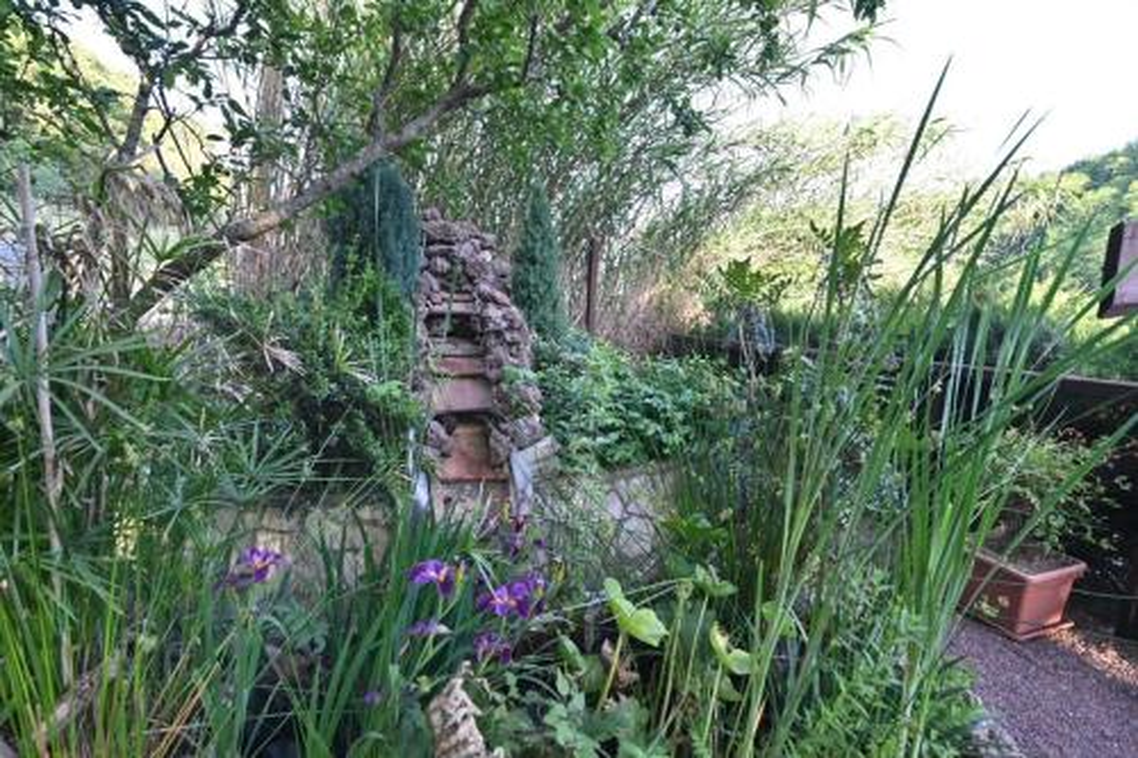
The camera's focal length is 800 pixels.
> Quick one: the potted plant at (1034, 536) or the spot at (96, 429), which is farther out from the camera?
The potted plant at (1034, 536).
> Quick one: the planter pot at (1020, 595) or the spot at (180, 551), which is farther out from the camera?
The planter pot at (1020, 595).
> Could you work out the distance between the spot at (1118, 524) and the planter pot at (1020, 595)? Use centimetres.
72.6 centimetres.
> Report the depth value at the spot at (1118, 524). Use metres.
3.729 metres.
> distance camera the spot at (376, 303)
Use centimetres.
369.1 centimetres.
